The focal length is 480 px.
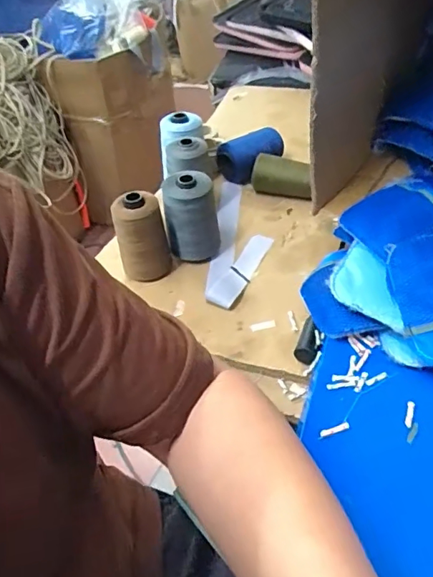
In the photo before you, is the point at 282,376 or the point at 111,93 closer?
the point at 282,376

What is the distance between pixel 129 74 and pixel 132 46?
88 millimetres

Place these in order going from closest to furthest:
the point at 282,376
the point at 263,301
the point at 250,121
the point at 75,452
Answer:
the point at 75,452 < the point at 282,376 < the point at 263,301 < the point at 250,121

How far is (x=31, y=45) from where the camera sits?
1433mm

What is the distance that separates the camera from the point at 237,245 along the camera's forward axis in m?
0.66

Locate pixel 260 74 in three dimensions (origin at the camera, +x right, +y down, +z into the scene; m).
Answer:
(0.106, -0.512, 1.112)

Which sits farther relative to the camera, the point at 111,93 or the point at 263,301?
the point at 111,93

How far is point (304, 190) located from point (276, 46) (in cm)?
56.2

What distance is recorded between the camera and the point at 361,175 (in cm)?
73.2

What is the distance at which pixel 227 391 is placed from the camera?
12.52 inches

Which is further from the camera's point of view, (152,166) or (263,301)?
(152,166)

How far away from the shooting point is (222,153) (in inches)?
30.36

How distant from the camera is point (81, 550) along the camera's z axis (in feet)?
1.08

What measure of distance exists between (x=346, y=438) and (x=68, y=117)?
5.046 feet

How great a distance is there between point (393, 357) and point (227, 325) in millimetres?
188

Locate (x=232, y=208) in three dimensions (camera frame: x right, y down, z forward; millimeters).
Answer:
(24, -123, 725)

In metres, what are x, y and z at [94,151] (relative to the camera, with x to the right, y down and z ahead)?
(-0.453, -0.507, 1.741)

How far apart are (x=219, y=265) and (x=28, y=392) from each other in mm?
419

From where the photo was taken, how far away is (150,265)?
0.62m

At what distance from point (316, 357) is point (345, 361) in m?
0.03

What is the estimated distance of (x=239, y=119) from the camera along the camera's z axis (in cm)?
100.5

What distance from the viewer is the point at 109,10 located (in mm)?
1505

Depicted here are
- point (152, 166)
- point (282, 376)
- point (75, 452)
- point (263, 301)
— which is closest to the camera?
point (75, 452)
